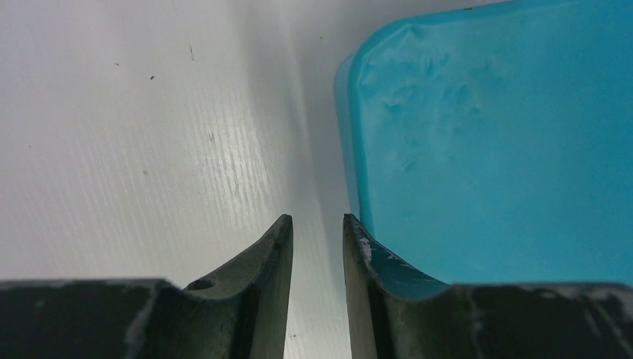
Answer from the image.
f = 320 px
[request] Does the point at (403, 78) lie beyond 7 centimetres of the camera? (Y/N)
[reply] Y
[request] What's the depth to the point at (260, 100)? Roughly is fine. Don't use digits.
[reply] seventeen centimetres
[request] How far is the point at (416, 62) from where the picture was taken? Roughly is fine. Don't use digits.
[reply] sixteen centimetres
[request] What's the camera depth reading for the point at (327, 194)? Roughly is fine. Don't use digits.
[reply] nineteen centimetres
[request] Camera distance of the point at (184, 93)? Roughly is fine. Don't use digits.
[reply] seventeen centimetres
